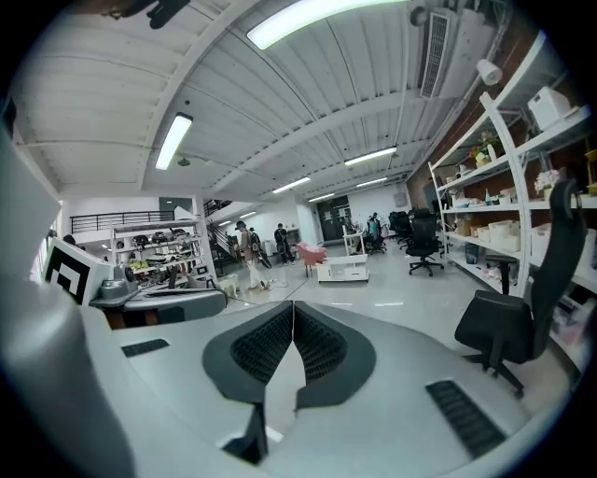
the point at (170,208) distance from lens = 6.797 metres.
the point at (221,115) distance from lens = 1.475 metres.
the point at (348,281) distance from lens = 2.640 metres.
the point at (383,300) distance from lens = 1.681 metres.
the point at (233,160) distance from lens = 2.667 metres.
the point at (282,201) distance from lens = 5.395 metres.
